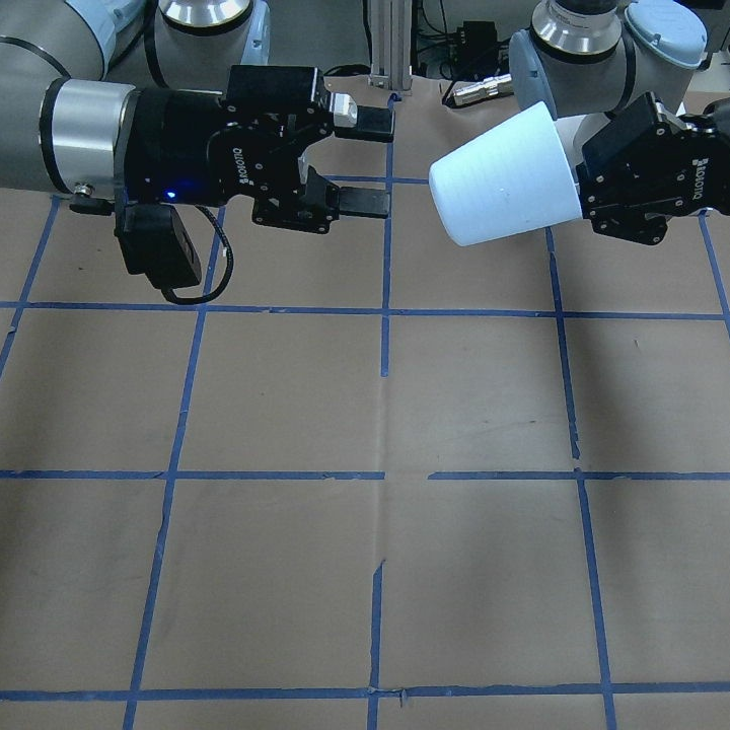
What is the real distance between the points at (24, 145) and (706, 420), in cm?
78.8
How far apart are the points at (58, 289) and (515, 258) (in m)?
0.634
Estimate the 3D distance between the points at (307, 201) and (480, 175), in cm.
14.4
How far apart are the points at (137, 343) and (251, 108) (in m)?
0.590
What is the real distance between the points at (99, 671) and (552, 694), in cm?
47.0
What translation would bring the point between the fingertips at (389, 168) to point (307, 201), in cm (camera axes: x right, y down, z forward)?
-6.2, 1.8, 1.9
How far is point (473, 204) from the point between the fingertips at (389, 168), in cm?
8.6
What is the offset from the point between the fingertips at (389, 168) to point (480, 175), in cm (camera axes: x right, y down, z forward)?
6.0, 2.1, -5.8
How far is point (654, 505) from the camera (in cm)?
84.8
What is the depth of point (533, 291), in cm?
99.6
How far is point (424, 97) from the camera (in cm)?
118.1
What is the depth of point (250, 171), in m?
0.491
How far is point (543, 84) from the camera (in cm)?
91.5
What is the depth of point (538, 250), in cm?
103.7
